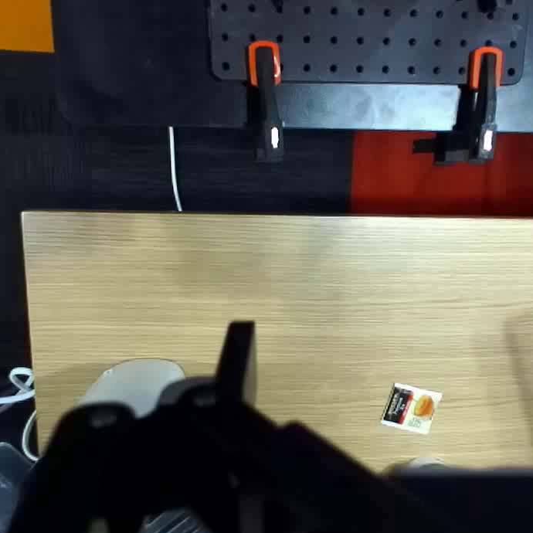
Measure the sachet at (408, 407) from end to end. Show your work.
True span ≈ 6.4 cm
Endpoints: (387, 401), (433, 415)
Span in the image = √((433 - 387)² + (415 - 401)²) = 48 px
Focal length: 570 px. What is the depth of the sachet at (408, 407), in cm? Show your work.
Depth = focal length × true span / span in the image = 570 × 6.4 / 48 = 76.0 cm
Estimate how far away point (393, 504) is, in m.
0.077
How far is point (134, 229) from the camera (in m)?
0.620
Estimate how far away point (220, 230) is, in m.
0.633
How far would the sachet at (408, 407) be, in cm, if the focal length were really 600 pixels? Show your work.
Depth = focal length × true span / span in the image = 600 × 6.4 / 48 = 80.0 cm
